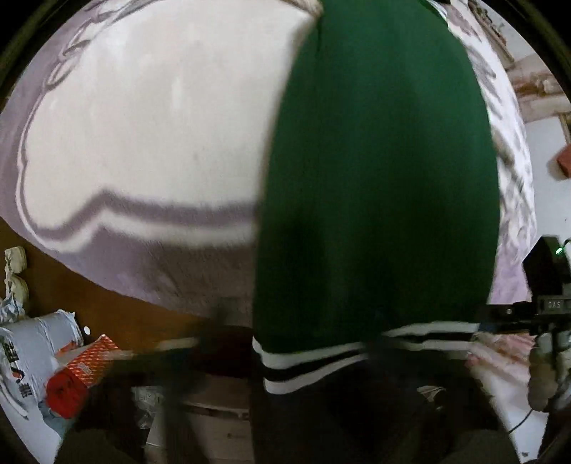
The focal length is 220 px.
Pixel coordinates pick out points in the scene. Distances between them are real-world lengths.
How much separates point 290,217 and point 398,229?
0.253 ft

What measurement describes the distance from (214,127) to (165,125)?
0.04 m

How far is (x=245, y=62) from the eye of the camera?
5.44 inches

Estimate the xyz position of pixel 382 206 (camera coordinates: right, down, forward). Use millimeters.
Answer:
(66, -24, 136)

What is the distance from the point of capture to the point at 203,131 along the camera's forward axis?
0.466ft

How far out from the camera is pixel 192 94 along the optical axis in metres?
0.14

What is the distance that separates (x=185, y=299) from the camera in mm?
155

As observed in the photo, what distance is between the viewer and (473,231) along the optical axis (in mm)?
141

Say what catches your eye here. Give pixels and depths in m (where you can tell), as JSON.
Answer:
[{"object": "green garment", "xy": [378, 178], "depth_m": 0.134}, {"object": "bed", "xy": [150, 118], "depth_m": 0.132}, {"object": "orange patterned box", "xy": [91, 361]}, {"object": "black-and-white striped hem", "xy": [314, 361]}, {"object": "red roll", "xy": [66, 394]}]

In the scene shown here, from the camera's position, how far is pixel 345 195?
13.4cm

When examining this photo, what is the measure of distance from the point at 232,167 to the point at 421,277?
164 millimetres

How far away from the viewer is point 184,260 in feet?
0.49

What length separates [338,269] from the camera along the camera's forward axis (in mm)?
139

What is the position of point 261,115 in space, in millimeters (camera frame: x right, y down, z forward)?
(-19, -98, 148)

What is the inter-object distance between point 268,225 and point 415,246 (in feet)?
0.35
